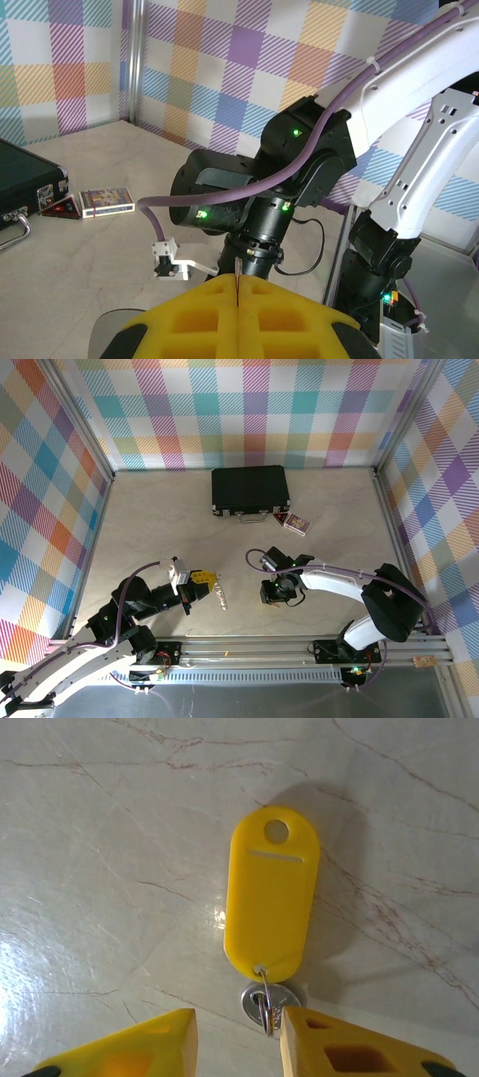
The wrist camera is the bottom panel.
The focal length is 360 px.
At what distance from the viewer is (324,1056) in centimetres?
6.8

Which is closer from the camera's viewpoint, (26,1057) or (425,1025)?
(425,1025)

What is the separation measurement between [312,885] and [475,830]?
3.6cm

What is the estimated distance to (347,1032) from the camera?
7.6 centimetres

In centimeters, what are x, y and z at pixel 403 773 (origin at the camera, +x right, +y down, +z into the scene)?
(3.4, -2.6, 7.5)

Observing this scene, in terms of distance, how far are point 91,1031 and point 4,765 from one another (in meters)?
0.100

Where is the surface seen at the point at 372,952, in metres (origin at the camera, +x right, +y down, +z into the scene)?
(0.034, 0.014, 0.093)

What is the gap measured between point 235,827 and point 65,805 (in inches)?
2.06

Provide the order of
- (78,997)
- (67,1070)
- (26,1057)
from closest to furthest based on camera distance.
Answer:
(67,1070) < (78,997) < (26,1057)

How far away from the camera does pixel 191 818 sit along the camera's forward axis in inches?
3.66

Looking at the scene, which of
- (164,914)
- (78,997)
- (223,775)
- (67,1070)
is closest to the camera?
(67,1070)

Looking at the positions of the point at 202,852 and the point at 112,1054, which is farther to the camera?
the point at 202,852

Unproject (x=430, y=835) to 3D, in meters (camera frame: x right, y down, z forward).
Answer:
(0.041, -0.013, 0.078)

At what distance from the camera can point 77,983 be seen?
0.132 m

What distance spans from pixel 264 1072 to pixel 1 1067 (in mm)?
138

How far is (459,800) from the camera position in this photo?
0.242 feet

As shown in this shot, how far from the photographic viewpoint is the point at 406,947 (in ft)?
0.294

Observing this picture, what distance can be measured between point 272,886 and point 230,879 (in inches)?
0.44

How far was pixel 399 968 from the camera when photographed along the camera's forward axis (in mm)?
92

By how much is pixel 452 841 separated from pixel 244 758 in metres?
0.049

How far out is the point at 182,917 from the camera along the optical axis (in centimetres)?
10.6

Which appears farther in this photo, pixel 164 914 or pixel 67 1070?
pixel 164 914

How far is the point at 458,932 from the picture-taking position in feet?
0.277
